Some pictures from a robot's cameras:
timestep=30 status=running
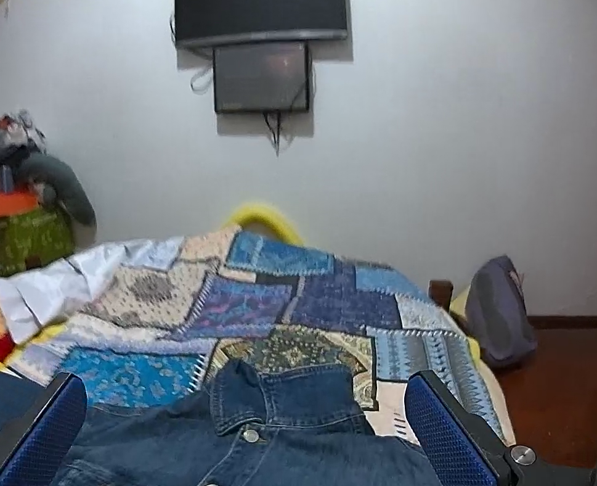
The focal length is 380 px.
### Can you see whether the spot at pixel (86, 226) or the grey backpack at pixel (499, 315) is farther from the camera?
the spot at pixel (86, 226)

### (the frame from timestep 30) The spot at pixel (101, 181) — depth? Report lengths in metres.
1.7 m

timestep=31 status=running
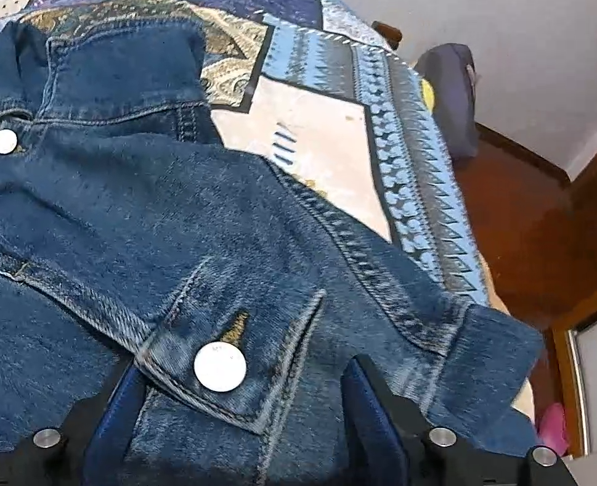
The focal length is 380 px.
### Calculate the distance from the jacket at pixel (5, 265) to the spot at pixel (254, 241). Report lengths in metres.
0.1 m

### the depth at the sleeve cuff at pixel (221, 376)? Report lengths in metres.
0.1 m

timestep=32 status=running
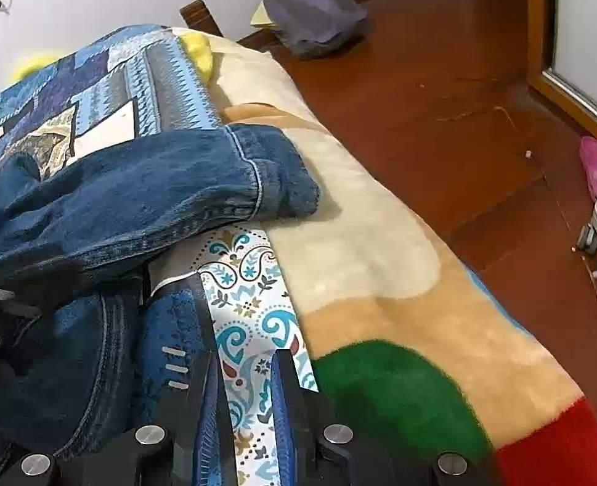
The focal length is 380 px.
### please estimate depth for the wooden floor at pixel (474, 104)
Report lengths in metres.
1.0 m

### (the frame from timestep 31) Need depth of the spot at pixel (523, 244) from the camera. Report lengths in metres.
1.3 m

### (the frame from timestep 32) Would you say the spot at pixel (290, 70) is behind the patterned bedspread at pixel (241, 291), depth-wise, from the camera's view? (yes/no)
yes

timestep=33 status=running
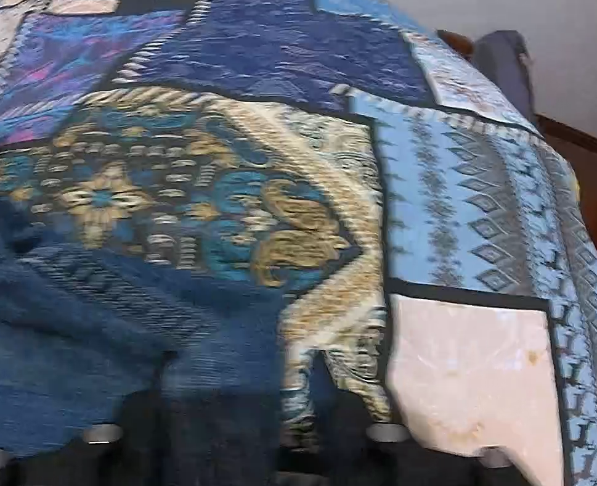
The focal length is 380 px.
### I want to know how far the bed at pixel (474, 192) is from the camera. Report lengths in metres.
0.2 m

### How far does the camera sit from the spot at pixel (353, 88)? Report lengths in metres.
0.2 m

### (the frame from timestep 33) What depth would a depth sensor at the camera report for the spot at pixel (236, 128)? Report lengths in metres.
0.2 m

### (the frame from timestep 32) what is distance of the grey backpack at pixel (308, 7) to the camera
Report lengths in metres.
1.2 m

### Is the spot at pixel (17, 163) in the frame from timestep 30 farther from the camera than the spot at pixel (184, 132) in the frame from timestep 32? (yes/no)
yes

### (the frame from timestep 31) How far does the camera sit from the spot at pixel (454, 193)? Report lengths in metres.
0.3 m

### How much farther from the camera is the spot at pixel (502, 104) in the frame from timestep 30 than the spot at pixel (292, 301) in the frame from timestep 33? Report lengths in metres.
1.3 m

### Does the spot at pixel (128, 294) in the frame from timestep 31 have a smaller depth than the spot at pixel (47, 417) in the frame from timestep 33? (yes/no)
no

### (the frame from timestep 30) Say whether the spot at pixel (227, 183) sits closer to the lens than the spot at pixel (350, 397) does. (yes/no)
no

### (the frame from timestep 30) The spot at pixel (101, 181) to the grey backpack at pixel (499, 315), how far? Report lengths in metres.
2.0 m

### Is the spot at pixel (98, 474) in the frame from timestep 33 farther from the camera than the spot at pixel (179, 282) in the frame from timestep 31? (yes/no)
no

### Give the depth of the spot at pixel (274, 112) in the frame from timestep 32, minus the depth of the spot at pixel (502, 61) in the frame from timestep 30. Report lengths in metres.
-1.0 m

